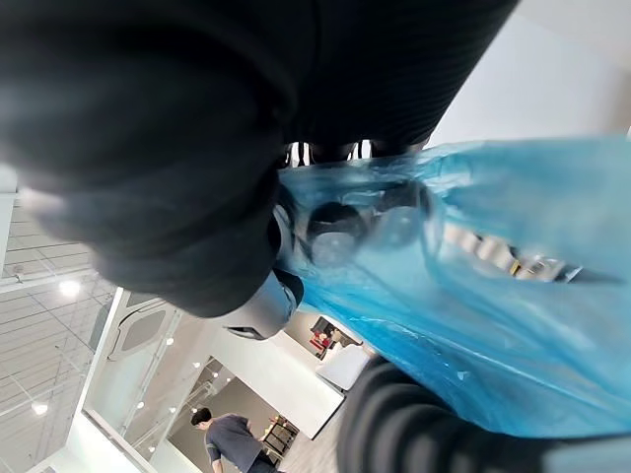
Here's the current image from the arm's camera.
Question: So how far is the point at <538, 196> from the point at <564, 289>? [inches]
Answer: 3

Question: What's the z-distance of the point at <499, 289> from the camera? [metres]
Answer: 0.15

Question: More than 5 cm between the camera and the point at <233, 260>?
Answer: yes

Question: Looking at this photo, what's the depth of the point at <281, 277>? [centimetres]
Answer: 11

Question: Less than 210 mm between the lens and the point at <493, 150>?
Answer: yes

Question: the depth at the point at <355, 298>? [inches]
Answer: 5

